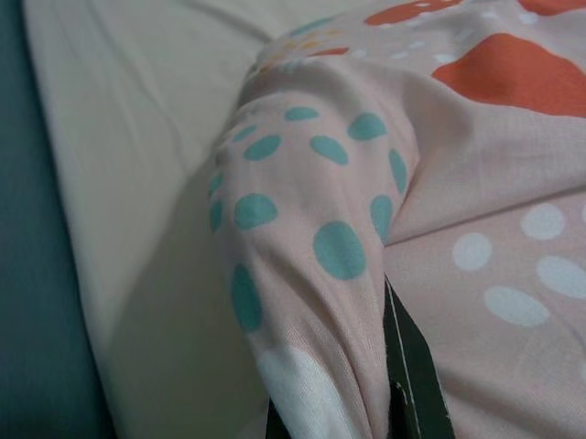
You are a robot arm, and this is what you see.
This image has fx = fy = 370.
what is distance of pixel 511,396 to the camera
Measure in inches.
It's 3.3 in away.
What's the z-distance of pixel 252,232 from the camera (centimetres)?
Looks like 7.6 cm.
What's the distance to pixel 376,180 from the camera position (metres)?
I'd estimate 0.102 m.
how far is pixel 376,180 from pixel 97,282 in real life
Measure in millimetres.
~293 mm
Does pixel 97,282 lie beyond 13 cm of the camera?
Yes
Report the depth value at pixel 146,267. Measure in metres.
That's 0.321 m.
